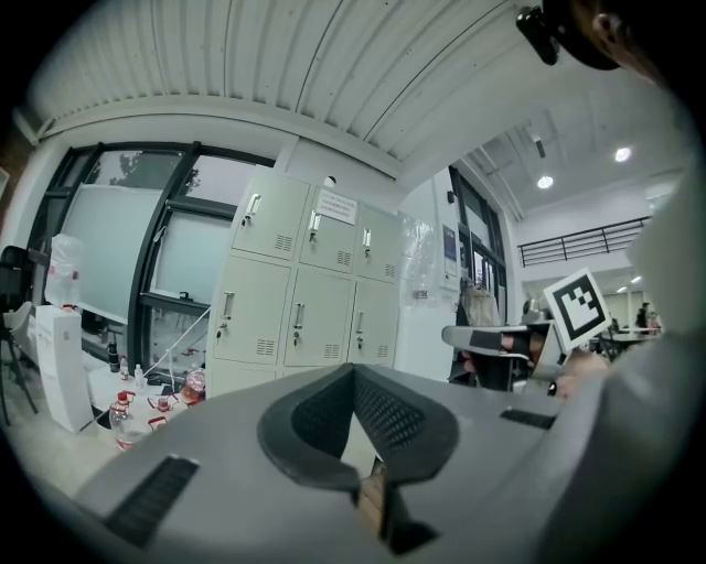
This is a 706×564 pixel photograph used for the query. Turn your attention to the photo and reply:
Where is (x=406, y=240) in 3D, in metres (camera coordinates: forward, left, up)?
(1.128, -0.390, 0.290)

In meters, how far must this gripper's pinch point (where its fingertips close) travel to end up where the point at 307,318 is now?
0.637

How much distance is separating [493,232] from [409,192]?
4.062 metres

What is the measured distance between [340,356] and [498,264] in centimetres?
513.7

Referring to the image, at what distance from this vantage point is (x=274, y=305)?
25.59 inches

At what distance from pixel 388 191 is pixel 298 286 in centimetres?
151.8

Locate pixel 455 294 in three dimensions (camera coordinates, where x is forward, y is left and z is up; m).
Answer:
(1.973, -1.355, -0.172)

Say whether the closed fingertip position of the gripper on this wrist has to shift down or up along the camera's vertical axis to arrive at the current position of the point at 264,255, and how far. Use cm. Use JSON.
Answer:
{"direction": "up", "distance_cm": 16.6}

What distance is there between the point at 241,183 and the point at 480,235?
4.730 metres

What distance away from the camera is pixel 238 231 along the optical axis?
0.611 m

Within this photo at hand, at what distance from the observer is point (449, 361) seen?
1.041 meters

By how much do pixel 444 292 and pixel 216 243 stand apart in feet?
7.848

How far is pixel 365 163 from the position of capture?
156.5 centimetres

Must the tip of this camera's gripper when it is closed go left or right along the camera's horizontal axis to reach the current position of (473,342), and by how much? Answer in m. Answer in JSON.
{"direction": "right", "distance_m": 0.131}

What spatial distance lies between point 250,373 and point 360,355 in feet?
1.660

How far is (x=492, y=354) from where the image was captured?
139mm

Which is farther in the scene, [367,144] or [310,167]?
[367,144]

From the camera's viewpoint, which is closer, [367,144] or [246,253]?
[246,253]

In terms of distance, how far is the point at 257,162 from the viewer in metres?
1.350

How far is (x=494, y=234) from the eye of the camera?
399.0 centimetres

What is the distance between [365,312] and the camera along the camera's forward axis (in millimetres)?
835

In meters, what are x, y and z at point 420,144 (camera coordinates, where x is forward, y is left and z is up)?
(1.348, -0.710, 1.400)

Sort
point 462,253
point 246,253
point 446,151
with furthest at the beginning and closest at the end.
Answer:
point 462,253 > point 446,151 > point 246,253

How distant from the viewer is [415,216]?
1785mm

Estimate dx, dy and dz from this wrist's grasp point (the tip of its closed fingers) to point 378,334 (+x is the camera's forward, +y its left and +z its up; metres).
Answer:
(0.748, -0.139, -0.228)

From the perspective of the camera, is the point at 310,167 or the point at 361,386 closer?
the point at 361,386

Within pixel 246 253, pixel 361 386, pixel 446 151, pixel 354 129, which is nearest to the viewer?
pixel 361 386
